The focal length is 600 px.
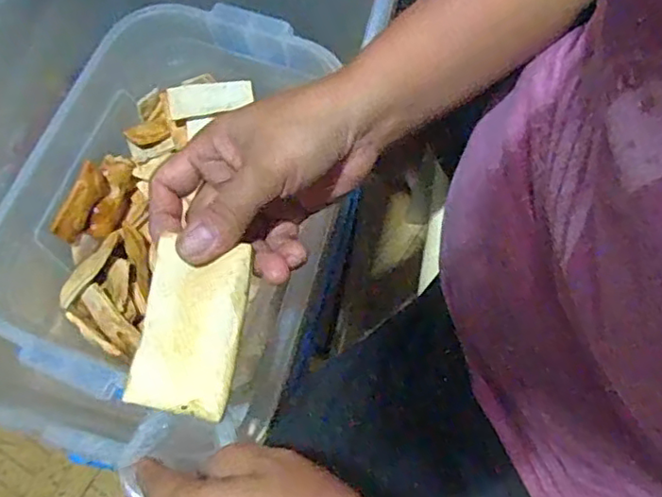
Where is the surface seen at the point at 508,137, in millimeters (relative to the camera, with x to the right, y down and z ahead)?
(103, -64, 347)

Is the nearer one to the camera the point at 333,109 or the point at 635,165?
the point at 635,165

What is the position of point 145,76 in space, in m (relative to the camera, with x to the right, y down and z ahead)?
(-0.184, -0.172, 0.605)

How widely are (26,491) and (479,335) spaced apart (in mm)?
794

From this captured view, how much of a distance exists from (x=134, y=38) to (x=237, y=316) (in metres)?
0.390

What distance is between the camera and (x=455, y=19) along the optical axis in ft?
1.038

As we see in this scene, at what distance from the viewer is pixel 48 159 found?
1.827ft

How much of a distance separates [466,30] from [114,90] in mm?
394

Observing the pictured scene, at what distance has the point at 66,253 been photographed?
1.926 feet

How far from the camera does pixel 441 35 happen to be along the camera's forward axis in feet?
1.033

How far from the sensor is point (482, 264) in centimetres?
34.2

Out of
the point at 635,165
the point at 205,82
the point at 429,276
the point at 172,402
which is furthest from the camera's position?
the point at 205,82

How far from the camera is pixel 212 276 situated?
0.299 m

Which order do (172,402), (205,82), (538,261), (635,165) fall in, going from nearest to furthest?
(635,165)
(172,402)
(538,261)
(205,82)

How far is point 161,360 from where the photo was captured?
284 mm

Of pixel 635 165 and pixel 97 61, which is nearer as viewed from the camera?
pixel 635 165

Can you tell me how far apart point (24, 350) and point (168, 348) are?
240mm

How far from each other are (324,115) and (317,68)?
0.957 feet

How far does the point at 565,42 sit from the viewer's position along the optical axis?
0.339 metres

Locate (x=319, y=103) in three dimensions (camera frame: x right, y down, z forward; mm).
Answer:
(-5, -71, 296)

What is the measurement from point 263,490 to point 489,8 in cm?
26.3

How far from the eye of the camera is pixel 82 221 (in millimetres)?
574

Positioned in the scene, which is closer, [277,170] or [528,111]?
[277,170]
